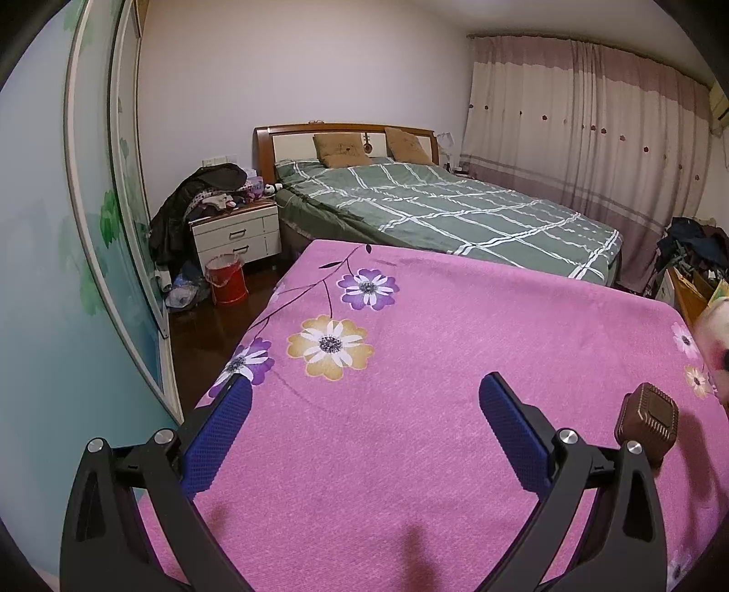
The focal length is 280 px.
depth excess of the surface at x=190, y=344 over the surface at x=304, y=498 ... 1.18 m.
line length the surface at x=150, y=226 to the surface at x=246, y=97 ... 1.17 m.
the surface at x=246, y=97 farther than the surface at x=140, y=202 by ... 0.27 m.
viewer distance to the surface at x=309, y=223 ... 1.50 m.
the surface at x=150, y=226 distance to camera ... 1.48 m.
depth of the surface at x=220, y=272 ... 1.49 m.
